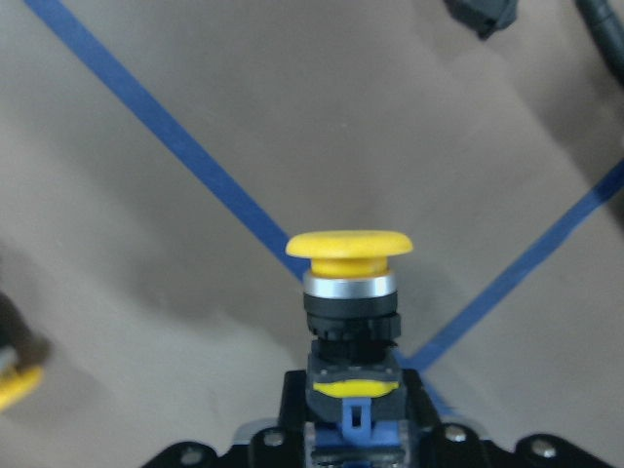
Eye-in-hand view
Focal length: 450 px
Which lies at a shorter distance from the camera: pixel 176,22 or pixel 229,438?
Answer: pixel 176,22
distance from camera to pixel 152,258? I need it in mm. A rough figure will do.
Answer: 205 mm
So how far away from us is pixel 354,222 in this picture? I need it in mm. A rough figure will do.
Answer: 214 mm
